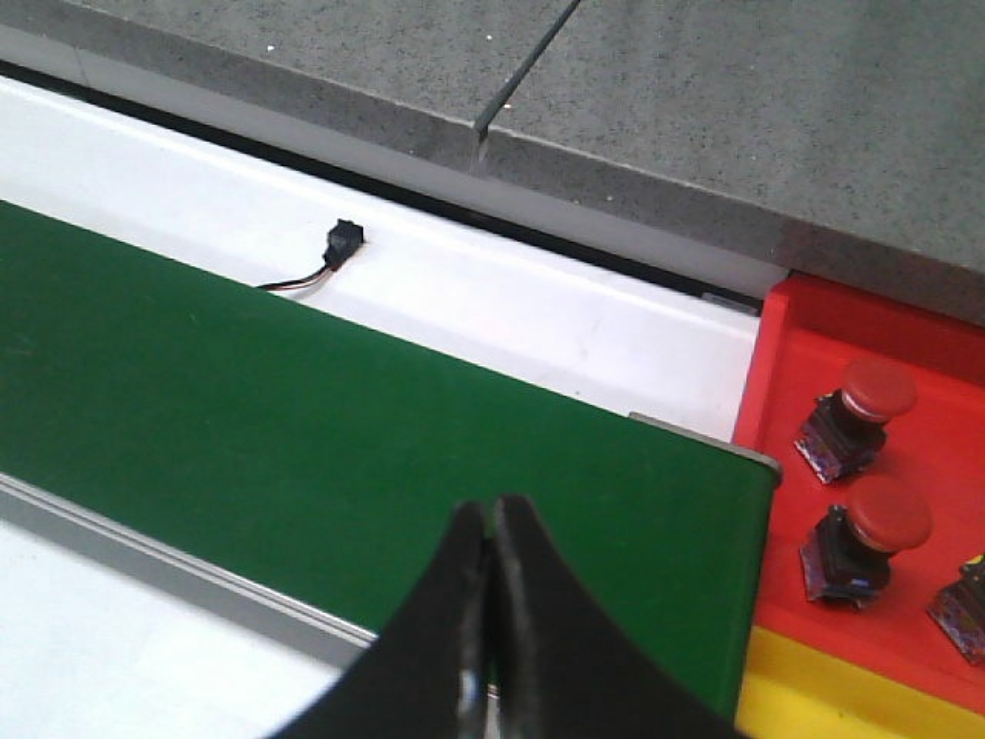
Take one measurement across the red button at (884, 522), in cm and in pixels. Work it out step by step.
Real size ≈ 3.4 cm
Opposite edges: (872, 547), (903, 485)
Apparent size = √((903 − 872)² + (547 − 485)²) = 69 px
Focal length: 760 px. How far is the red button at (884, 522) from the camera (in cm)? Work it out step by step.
Depth = focal length × real size ÷ apparent size = 760 × 3.4 ÷ 69 = 37.4 cm
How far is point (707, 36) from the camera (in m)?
0.595
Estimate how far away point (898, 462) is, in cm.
45.5
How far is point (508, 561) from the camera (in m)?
0.092
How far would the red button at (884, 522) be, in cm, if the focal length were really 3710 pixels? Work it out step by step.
Depth = focal length × real size ÷ apparent size = 3710 × 3.4 ÷ 69 = 182.8 cm
